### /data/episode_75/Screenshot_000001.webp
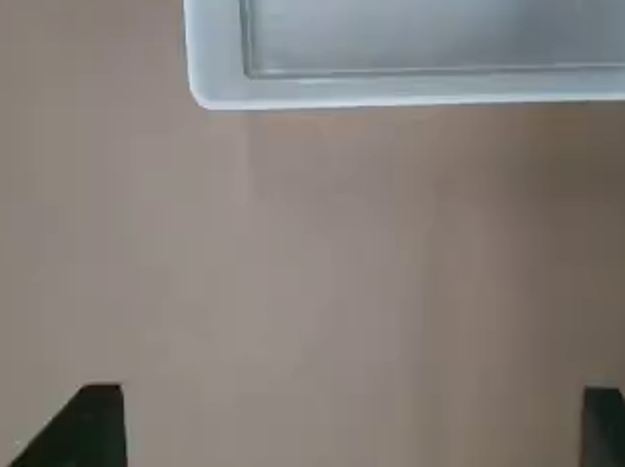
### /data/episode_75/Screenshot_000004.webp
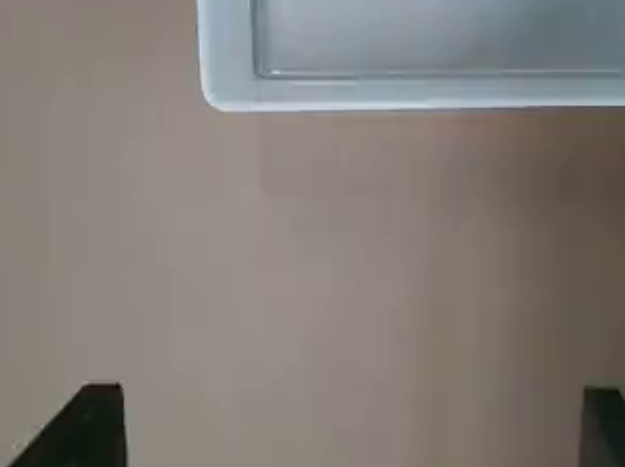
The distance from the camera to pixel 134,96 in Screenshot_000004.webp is 583 millimeters.
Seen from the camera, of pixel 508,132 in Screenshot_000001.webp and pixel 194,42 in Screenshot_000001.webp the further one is pixel 508,132 in Screenshot_000001.webp.
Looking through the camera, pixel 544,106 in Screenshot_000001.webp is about 547 millimeters away.
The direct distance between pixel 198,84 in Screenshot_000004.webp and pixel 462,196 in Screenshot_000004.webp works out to 212 millimeters.
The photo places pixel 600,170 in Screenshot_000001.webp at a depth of 554 millimeters.
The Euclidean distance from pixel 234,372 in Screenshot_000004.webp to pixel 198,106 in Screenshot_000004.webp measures 208 millimeters.
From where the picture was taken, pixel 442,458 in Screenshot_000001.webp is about 625 millimeters away.
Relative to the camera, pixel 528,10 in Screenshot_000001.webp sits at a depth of 534 millimeters.
